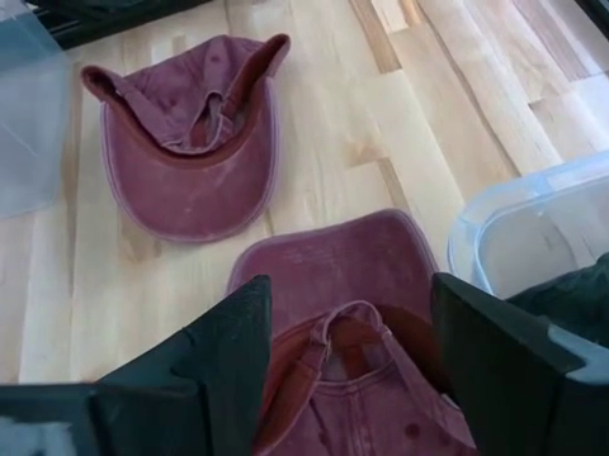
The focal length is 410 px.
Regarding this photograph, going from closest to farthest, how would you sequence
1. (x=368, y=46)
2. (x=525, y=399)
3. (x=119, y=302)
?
(x=525, y=399), (x=119, y=302), (x=368, y=46)

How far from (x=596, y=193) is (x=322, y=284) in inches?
7.56

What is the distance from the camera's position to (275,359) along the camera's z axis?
28.7 centimetres

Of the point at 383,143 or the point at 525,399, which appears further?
the point at 383,143

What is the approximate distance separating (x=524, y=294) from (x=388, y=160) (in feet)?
0.526

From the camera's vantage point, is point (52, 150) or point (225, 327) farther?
point (52, 150)

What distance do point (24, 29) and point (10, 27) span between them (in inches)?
1.02

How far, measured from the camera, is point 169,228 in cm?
36.0

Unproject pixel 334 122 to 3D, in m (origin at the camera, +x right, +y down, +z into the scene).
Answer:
(0.029, -0.102, 0.397)

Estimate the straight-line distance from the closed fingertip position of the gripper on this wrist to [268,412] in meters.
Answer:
0.199

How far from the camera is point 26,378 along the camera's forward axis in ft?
1.153

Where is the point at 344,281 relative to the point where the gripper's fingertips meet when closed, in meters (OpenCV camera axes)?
(0.017, 0.023, 0.208)

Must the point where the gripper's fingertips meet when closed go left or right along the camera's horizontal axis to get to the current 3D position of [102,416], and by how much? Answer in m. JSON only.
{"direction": "left", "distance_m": 0.032}

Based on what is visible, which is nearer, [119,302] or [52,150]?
[119,302]

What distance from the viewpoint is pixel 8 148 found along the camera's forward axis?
374 millimetres

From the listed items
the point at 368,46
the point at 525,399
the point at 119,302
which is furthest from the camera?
the point at 368,46

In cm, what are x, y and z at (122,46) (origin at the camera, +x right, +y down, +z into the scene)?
(-22.6, -22.7, 51.6)

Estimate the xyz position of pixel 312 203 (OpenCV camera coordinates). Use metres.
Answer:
(0.008, -0.022, 0.363)

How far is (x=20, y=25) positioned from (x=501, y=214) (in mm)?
504

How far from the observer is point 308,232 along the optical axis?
349 millimetres

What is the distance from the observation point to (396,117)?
0.384m

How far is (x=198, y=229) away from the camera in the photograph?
367 millimetres

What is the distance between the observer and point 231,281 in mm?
311

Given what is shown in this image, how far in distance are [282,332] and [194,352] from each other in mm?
240

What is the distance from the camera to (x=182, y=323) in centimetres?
34.2

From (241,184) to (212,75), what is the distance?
128 millimetres

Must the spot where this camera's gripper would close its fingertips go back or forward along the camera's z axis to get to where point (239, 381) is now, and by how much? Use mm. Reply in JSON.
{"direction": "back", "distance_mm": 32}
